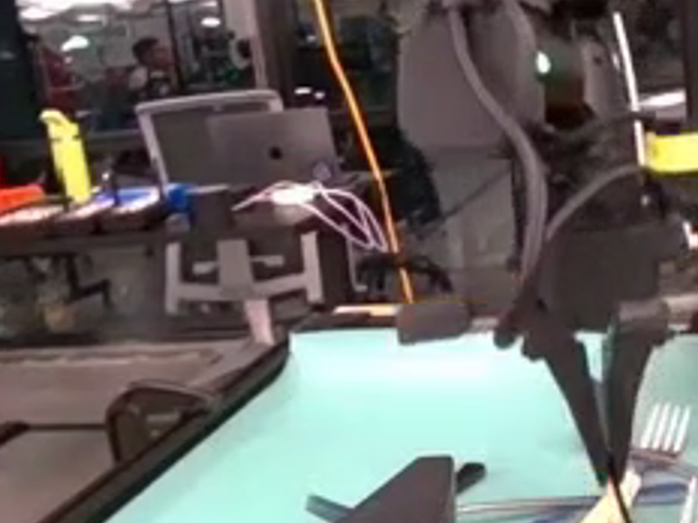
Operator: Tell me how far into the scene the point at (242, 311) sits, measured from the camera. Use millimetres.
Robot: 3411
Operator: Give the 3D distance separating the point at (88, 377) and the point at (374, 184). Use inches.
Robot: 69.0
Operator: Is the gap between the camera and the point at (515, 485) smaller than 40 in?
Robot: yes
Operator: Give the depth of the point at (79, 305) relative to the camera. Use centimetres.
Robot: 377.0
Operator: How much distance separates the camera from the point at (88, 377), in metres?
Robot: 3.746
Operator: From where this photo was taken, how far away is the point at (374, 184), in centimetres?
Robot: 245.9
